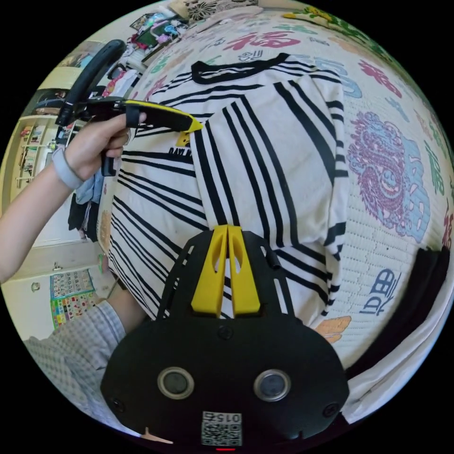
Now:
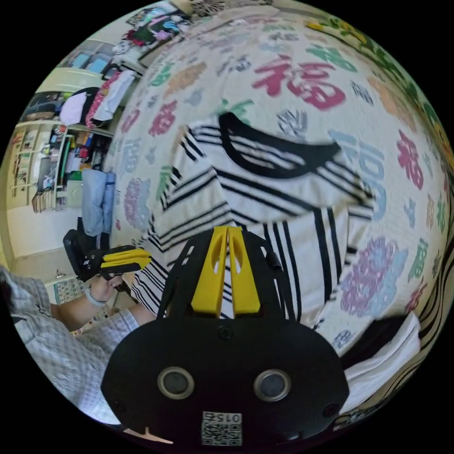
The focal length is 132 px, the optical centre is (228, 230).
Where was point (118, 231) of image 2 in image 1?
[105, 195]
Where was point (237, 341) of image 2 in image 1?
on the gripper
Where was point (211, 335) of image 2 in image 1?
on the gripper
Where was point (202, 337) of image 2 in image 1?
on the gripper
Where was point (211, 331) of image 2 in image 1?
on the gripper
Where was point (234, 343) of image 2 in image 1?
on the gripper
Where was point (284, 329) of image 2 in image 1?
on the gripper
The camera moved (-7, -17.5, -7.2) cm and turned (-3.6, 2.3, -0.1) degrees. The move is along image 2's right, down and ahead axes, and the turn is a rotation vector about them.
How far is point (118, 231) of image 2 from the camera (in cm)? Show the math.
Same point in image 1: (105, 195)
Lens distortion: too large to triangulate
Depth by eye ≈ 43.5 cm
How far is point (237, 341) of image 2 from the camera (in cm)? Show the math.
Same point in image 1: it moves with the camera, so can't triangulate
Depth by eye ≈ 4.1 cm
